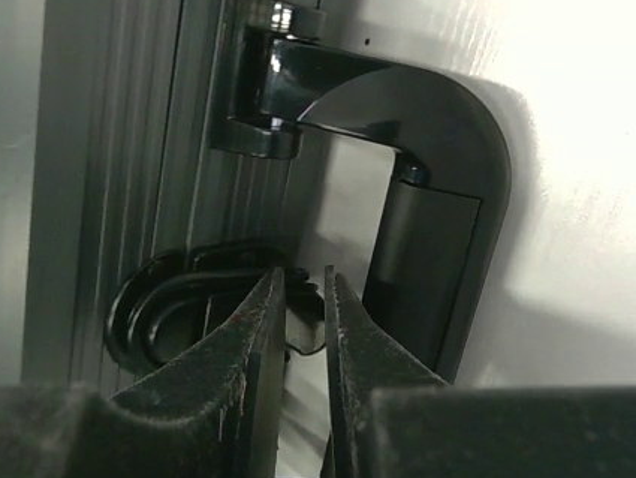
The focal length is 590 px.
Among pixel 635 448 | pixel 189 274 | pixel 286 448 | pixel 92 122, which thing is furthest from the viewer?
pixel 286 448

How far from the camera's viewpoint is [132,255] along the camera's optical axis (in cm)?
13.2

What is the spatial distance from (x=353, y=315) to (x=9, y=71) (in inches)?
3.03

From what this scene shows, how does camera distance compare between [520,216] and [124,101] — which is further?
[520,216]

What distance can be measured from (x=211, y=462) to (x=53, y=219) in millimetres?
75

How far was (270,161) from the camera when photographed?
15.3 cm

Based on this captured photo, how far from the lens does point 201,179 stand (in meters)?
0.137

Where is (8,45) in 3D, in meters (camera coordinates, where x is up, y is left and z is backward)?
(0.034, 0.055, -0.103)

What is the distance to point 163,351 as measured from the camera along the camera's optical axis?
13.6 cm

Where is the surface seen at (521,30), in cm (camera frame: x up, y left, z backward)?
(4.8, -4.7, -13.3)

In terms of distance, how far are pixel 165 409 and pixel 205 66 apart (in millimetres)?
80

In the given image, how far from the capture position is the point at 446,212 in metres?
0.130

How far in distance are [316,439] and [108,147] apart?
119 mm

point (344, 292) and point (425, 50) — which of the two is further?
point (425, 50)

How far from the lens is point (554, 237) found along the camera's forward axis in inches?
5.27

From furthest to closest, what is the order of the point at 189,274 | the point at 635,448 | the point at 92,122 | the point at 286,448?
the point at 286,448 → the point at 189,274 → the point at 92,122 → the point at 635,448

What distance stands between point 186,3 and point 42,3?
0.028 metres

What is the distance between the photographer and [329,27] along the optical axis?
153 millimetres

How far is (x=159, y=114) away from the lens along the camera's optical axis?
12.3cm

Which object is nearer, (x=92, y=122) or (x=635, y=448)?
(x=635, y=448)

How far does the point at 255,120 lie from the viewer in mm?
131

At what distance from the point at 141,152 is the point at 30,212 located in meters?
0.025

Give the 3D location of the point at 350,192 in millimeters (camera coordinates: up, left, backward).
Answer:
(14, -10, -172)
